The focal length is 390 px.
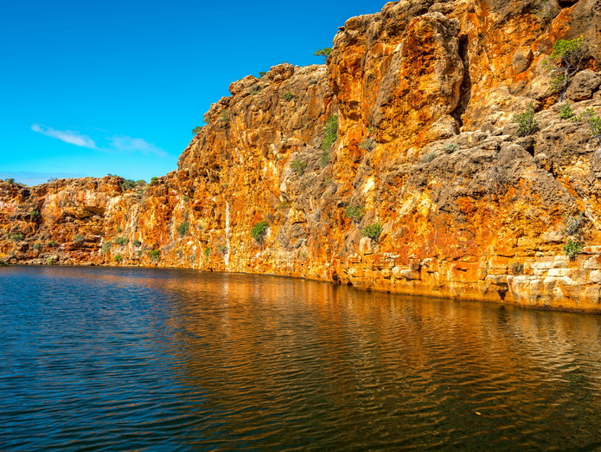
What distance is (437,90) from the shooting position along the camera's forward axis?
126 ft

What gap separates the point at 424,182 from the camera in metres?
35.0

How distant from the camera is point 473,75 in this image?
130 ft

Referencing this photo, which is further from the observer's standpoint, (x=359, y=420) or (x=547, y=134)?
(x=547, y=134)

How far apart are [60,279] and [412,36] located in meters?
55.1

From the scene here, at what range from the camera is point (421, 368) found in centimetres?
1376

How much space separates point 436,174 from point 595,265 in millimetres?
13736

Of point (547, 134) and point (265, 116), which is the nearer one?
point (547, 134)

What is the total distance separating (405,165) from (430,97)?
732cm

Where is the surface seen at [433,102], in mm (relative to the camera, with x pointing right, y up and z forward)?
(13169, 12194, 38604)

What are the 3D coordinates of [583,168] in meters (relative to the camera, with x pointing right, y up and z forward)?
(18.44, 3.75, 25.57)

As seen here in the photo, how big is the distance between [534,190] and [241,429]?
84.9 ft

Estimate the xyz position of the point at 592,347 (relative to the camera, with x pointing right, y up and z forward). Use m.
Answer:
(12.12, -5.04, 16.26)

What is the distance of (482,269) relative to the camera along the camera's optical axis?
29.7 meters

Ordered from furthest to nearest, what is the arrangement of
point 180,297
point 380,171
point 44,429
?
point 380,171, point 180,297, point 44,429

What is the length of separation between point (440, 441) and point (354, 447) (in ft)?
6.50

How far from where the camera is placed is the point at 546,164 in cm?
2758

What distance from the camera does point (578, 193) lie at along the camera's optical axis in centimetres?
2581

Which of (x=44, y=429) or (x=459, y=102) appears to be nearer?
(x=44, y=429)

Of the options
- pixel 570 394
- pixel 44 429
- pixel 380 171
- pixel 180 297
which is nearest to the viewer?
pixel 44 429

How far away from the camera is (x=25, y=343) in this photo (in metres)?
16.4

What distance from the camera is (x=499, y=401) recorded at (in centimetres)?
1086

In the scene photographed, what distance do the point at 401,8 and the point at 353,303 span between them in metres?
31.3
